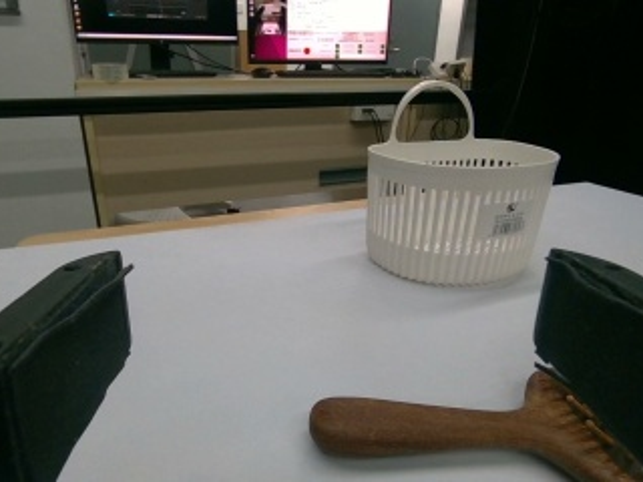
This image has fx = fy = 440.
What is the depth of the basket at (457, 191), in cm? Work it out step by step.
True size ≈ 14.2 cm
Edges: (368, 164), (540, 213)
Apparent size = √((540 - 368)² + (213 - 164)²) = 179 px
Distance = focal length · true size / apparent size = 440 · 14.2 / 179 = 34.9 cm
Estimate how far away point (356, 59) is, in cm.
185.6
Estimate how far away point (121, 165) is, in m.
1.406
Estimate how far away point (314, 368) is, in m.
0.263
